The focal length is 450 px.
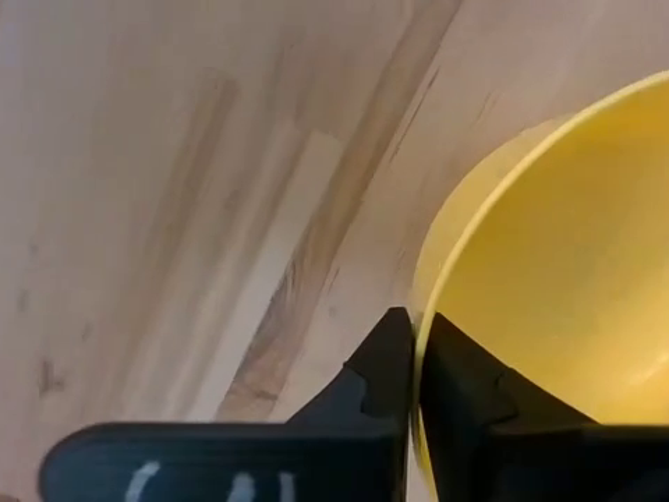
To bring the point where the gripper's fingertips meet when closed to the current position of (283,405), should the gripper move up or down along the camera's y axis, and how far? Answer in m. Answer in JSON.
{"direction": "down", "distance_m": 0.031}

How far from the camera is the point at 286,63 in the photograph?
11.8cm

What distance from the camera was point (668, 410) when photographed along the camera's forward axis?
0.130 metres

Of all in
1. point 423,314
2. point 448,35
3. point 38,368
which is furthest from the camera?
point 38,368

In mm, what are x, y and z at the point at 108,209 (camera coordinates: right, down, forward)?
(-62, -11, 130)

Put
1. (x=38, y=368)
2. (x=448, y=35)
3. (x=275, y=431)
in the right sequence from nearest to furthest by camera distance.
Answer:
1. (x=275, y=431)
2. (x=448, y=35)
3. (x=38, y=368)

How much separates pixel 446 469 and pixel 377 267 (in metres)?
0.069

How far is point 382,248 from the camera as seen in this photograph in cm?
13.4

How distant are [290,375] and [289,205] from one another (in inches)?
2.20

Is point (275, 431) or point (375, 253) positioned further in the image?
point (375, 253)

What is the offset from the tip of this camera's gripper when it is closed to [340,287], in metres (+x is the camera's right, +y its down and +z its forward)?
(-0.018, -0.009, 0.030)

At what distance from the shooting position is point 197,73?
0.118 m

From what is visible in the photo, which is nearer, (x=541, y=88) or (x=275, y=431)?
(x=275, y=431)

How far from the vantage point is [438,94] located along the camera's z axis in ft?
0.392

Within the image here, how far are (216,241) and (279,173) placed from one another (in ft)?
0.089

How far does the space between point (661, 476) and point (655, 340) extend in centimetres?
12.9

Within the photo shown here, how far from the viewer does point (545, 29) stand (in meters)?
0.114

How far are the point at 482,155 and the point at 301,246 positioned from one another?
5.8cm

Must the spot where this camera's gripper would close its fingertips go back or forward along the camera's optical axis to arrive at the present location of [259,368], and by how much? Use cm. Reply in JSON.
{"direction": "forward", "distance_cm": 3.8}

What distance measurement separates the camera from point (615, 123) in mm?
109

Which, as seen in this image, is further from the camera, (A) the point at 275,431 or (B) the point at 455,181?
(B) the point at 455,181

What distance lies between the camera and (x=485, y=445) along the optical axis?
0.184 ft

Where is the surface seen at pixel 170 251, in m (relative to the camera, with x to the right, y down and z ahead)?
(-0.046, 0.000, 0.134)

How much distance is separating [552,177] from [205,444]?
114 mm

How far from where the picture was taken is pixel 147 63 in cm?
11.8

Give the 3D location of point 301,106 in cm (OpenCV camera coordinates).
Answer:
(-0.8, -3.8, 12.1)

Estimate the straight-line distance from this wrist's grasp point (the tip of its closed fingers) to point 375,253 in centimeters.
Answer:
3.3
